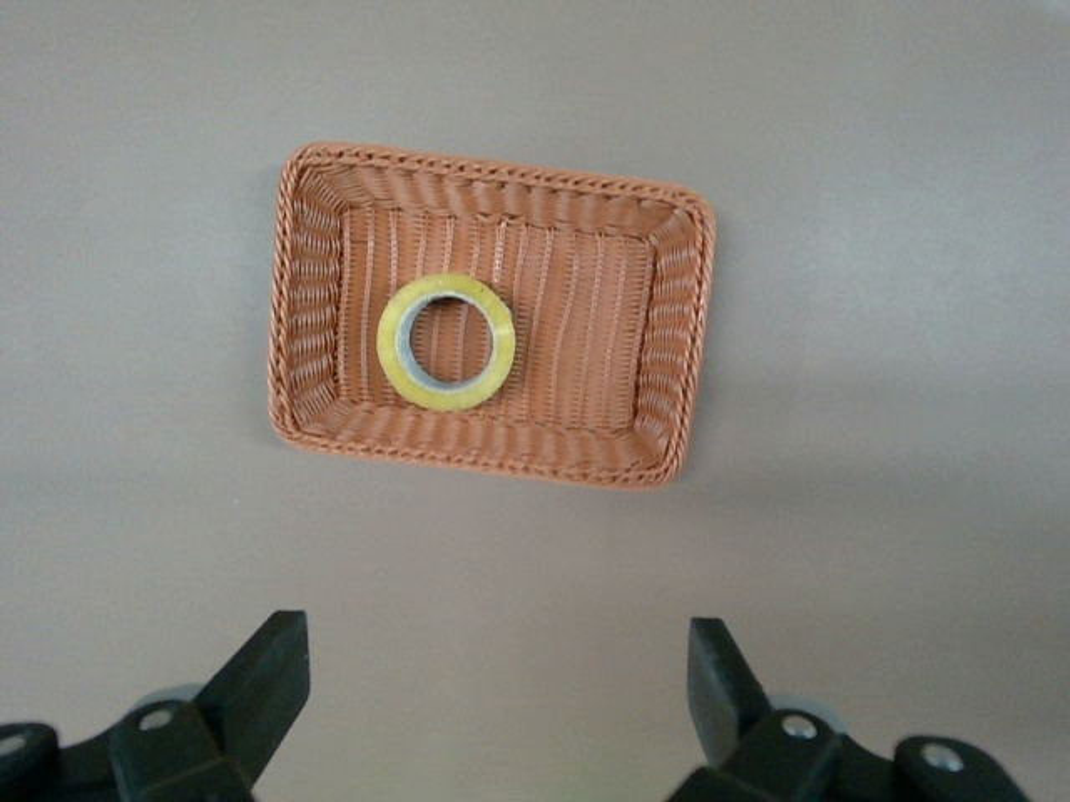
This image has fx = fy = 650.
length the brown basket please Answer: 13.5 inches
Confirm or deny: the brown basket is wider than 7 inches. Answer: yes
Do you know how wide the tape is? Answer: 4.4 inches
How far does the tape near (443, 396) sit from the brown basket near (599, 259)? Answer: 7.1 inches
